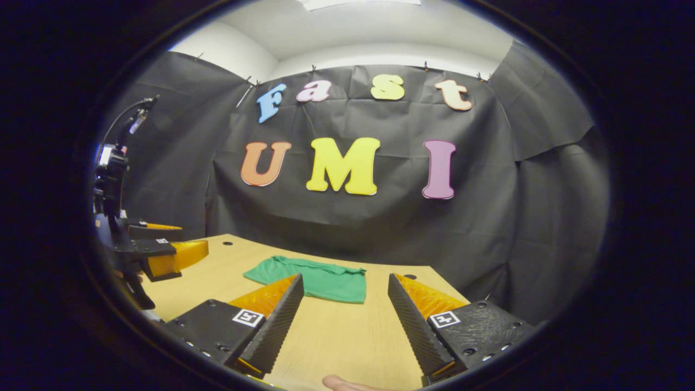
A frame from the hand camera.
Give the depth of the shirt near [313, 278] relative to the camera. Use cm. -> Around 53.8cm
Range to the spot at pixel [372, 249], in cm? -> Around 77.8cm
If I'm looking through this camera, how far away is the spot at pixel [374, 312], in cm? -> Around 36.8cm
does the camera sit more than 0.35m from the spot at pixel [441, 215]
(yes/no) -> Yes
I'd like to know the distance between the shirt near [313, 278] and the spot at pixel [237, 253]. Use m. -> Around 0.381m
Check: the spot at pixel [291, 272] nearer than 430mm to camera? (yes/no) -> No
